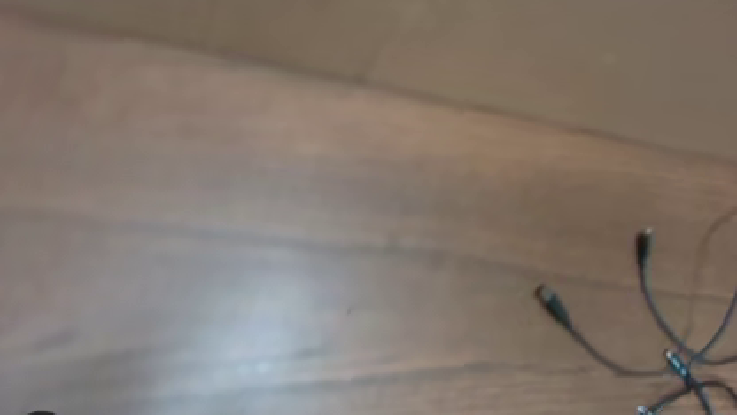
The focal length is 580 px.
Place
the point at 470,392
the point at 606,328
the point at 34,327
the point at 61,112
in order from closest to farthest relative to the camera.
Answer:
1. the point at 34,327
2. the point at 61,112
3. the point at 470,392
4. the point at 606,328

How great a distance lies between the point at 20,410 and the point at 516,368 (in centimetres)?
40.0

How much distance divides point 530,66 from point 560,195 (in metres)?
0.142

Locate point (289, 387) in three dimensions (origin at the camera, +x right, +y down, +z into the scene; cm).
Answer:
(-6.3, 14.2, 44.7)

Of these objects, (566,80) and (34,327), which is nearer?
(34,327)

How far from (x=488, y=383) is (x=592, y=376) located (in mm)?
115

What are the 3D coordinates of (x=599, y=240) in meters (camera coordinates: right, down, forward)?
(0.239, 0.035, 0.603)

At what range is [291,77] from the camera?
0.543m

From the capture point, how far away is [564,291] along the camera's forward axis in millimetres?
566

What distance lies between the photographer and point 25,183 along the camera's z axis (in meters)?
0.431

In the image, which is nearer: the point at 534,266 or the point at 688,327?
the point at 534,266

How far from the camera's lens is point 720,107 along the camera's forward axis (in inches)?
23.48

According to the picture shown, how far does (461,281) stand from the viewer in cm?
53.1

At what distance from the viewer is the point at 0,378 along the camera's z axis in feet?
1.254

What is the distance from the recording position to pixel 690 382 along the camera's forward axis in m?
0.582

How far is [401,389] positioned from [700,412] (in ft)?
1.073

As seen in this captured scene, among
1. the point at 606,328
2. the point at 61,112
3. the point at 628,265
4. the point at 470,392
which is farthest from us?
the point at 628,265

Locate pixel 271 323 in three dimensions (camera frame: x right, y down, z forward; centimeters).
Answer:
(-7.8, 9.4, 45.9)

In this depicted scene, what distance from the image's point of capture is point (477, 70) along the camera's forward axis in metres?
0.548

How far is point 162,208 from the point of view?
0.461 meters

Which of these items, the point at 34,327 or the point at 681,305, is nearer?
the point at 34,327

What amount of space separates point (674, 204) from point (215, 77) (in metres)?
0.513

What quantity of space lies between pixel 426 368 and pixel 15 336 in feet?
1.046
